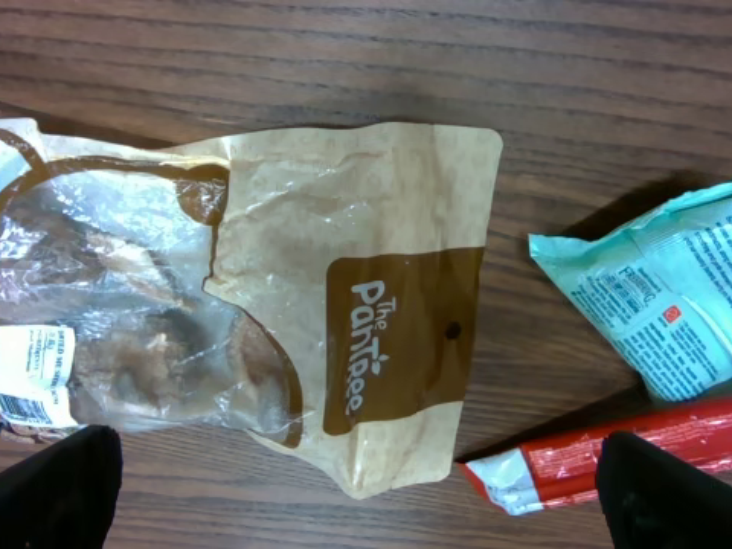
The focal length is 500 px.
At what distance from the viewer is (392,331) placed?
183 millimetres

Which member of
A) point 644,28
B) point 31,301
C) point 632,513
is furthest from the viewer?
point 31,301

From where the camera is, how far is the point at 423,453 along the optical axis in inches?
8.63

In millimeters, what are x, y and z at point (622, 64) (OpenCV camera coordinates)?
(87, -71, 167)

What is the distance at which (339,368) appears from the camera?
0.578 feet

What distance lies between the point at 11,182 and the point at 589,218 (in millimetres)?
209

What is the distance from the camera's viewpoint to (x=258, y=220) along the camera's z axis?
0.566ft

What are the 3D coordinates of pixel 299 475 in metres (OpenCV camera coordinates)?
(-0.032, 0.096, 0.238)

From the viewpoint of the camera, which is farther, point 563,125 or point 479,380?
point 479,380

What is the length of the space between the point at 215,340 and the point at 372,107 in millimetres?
105

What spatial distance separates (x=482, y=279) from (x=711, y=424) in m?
0.10

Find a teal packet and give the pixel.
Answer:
[711, 290]

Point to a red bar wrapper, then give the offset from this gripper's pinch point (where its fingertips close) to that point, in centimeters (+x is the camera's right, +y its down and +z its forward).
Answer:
(671, 435), offset (11.5, 2.6, 8.9)

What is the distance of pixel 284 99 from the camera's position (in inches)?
7.02

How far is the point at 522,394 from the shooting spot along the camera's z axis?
0.21m

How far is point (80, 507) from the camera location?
8.2cm

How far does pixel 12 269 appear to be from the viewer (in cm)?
18.0

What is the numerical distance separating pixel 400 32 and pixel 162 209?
0.10 m

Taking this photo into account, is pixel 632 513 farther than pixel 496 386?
No
